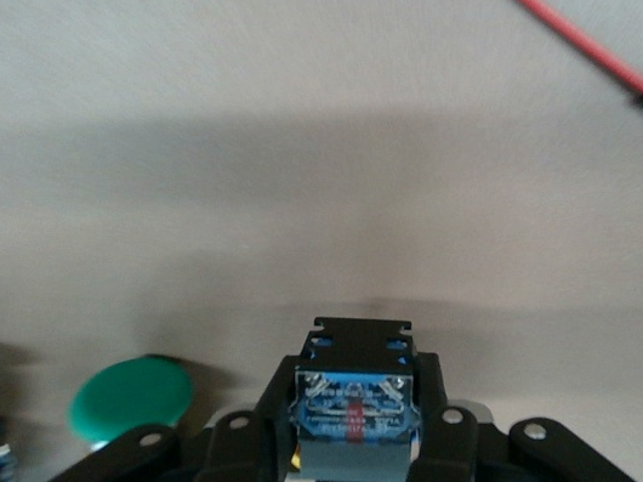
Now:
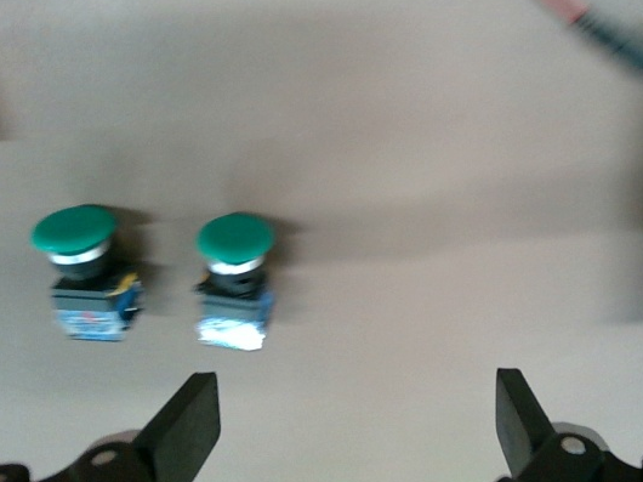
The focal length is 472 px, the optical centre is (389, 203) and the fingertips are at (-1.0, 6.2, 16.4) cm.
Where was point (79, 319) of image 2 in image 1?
out of view
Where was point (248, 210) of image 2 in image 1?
[164, 351]
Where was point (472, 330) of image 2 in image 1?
out of view
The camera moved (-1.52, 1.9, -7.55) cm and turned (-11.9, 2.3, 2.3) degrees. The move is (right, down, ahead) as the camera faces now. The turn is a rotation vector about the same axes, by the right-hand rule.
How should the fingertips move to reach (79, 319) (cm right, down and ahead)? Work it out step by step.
Same point in image 1: out of view, so can't triangulate
Depth ≈ 27.1 cm
Right of the camera ≈ -18.0 cm
Down from the camera ≈ 6.8 cm
From the fingertips = (right, down, depth) − fingertips = (-18.0, 6.8, 27.1) − (-1.0, 6.2, 16.4) = (-17.0, 0.6, 10.7) cm
Between the fingers? no
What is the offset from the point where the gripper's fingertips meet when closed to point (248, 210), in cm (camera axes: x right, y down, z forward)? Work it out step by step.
Same point in image 1: (164, 351)
Lens distortion: small
Without the rotation = (164, 351) rotated by (11.9, -2.3, -2.3) degrees = (155, 259)
Disparity in x = 155 − 248 = -93 px
Pixels from centre = 155 − 389 = -234 px
Depth = (focal length × move right − pixels from centre × move ahead) / disparity = (472 × (-1.52) − (-234) × (-7.55)) / (-93) = (-717.44 − 1766.7) / (-93) = -2484.14 / (-93) = 26.7 cm
Right of the camera = (x − centre x) × depth / focal length = (248 − 389) × 26.7 / 472 = -8.0 cm
Down from the camera = (y − centre y) × depth / focal length = (210 − 203) × 26.7 / 472 = 0.4 cm
From the fingertips = (right, down, depth) − fingertips = (-8.0, 0.4, 26.7) − (-1.0, 6.2, 16.4) = (-7.0, -5.8, 10.3) cm
Between the fingers? no
